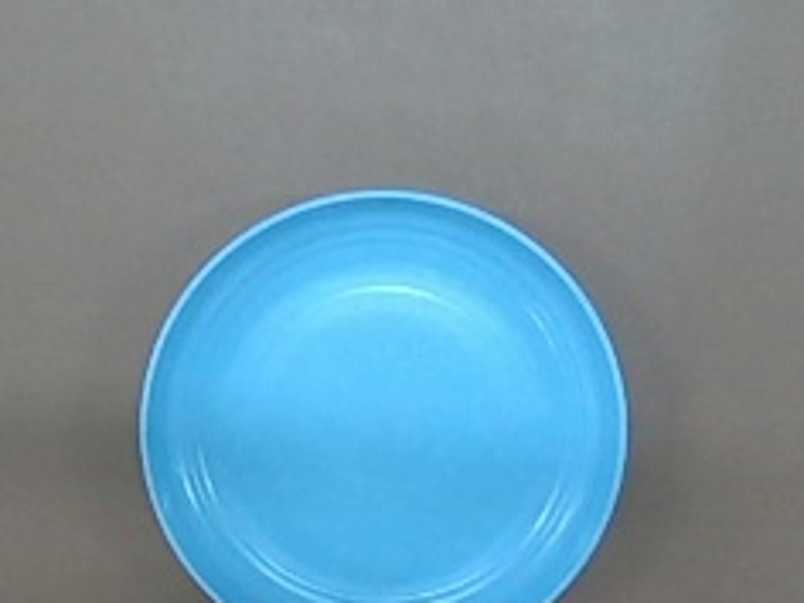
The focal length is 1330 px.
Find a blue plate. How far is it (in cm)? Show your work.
Position in the image: (383, 417)
Opposite edges: (141, 429), (625, 429)
Span in the image = 625 - 141 = 484 px
True span ≈ 19.6 cm
Distance = focal length × true span / span in the image = 1330 × 19.6 / 484 = 53.9 cm
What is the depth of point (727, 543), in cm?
56.4
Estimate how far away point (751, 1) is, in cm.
52.4
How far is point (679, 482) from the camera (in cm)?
56.0
